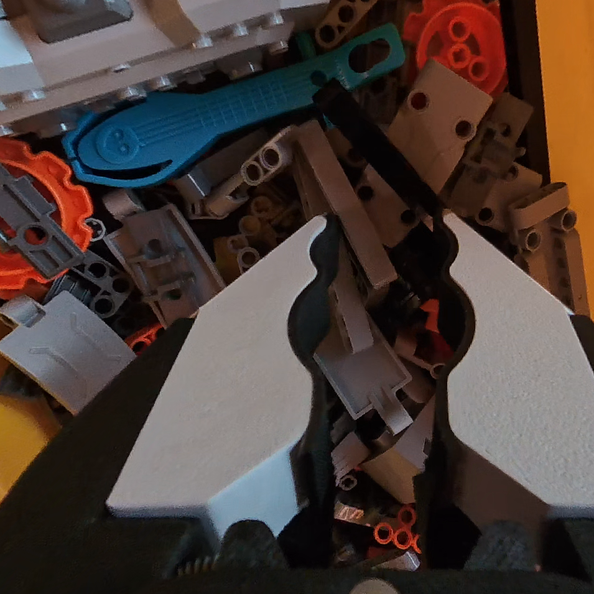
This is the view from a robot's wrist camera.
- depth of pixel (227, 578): 5.7 cm.
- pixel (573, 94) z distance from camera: 13.2 cm.
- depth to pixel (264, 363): 8.8 cm.
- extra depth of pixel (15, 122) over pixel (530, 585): 7.6 cm.
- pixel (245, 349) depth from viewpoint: 9.2 cm.
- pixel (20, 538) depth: 7.0 cm.
